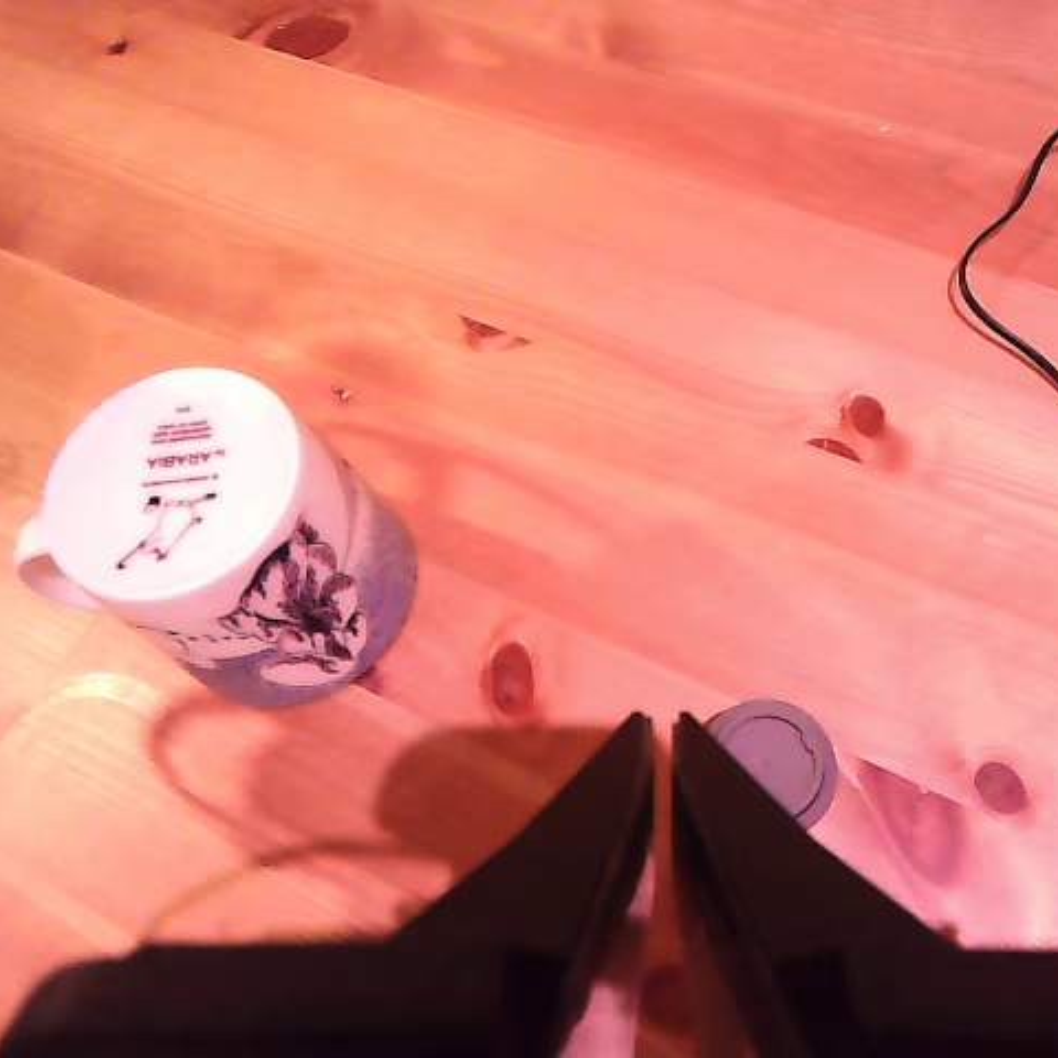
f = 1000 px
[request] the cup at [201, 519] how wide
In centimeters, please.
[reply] roughly 7.3 cm
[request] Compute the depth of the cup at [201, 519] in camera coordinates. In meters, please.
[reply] About 0.266 m.
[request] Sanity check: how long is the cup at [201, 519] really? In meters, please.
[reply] It measures roughly 0.109 m.
